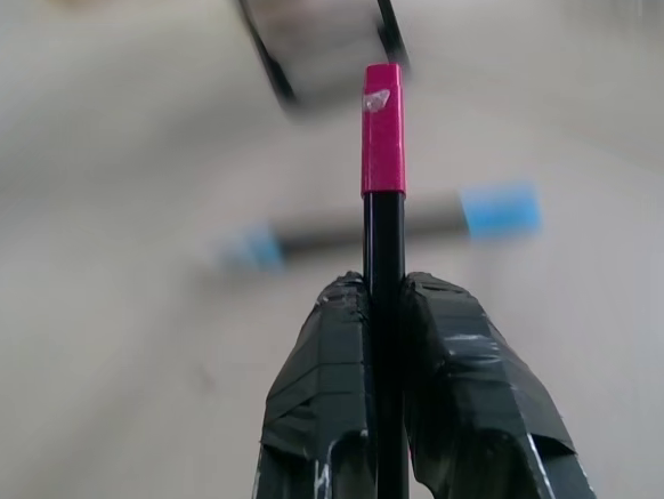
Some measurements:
Input: From this vantage point, how far off is the surface at (346, 303)? Report lengths in cm. Number only.
Output: 8.1
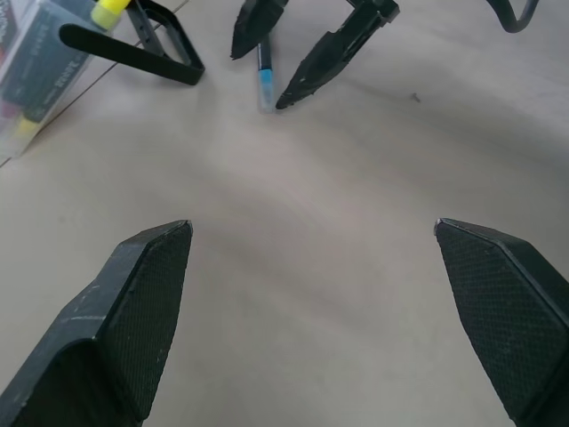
Input: From this vantage point, how far off is the surface at (258, 102)? Report lengths in cm. Number only.
Output: 23.3
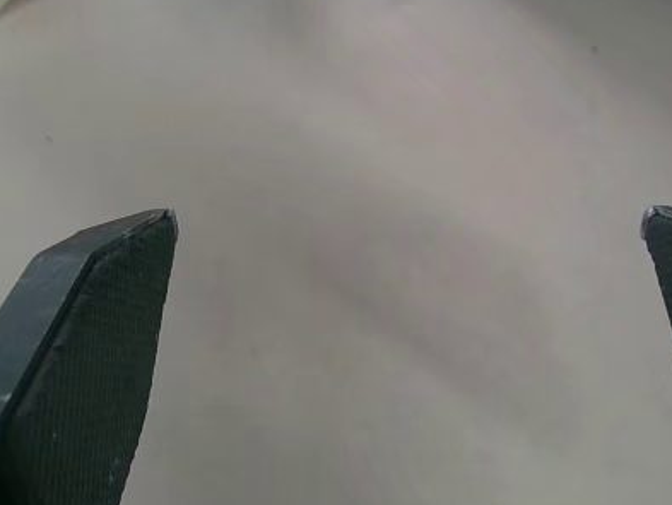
Input: From this vantage point, how far off is the surface at (484, 76)? Report lengths in cm. Number only.
Output: 21.8
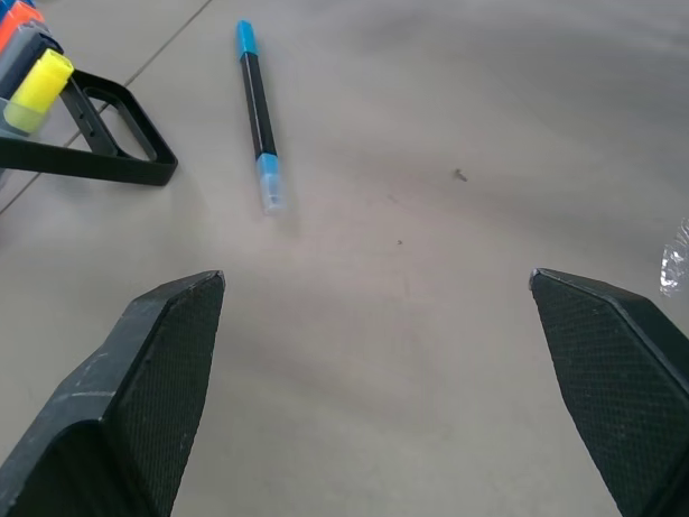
Input: From this vantage point, how far off is the surface at (174, 415)? Report lengths in cm. Number only.
Output: 7.2
